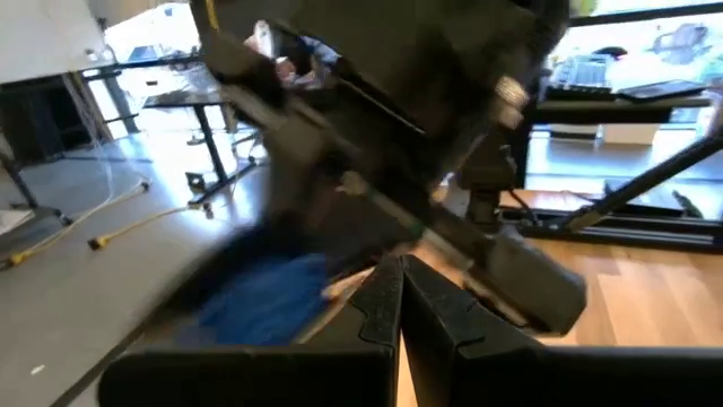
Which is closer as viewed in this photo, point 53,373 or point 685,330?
point 685,330

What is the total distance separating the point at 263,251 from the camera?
149 millimetres

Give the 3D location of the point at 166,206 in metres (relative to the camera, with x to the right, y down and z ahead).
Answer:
(-1.679, -0.012, 3.083)

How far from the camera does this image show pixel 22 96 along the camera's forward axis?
11.020 ft

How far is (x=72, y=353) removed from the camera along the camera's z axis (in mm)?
1765

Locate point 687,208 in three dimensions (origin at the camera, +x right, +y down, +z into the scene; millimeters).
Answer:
(551, 1, 618)

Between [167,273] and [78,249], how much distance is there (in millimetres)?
958

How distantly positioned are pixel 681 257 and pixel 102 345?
7.388 feet

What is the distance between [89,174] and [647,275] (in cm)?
478.6

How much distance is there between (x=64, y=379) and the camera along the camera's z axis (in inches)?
64.33

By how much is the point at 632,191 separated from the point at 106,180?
4422 millimetres

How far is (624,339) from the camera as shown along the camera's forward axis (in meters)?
0.447

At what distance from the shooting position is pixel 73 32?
310.2 cm

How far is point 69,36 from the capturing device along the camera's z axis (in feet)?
10.117

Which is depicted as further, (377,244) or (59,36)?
(59,36)

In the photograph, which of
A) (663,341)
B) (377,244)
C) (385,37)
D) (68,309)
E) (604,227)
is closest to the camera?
(385,37)

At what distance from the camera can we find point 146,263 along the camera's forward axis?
237.9 centimetres
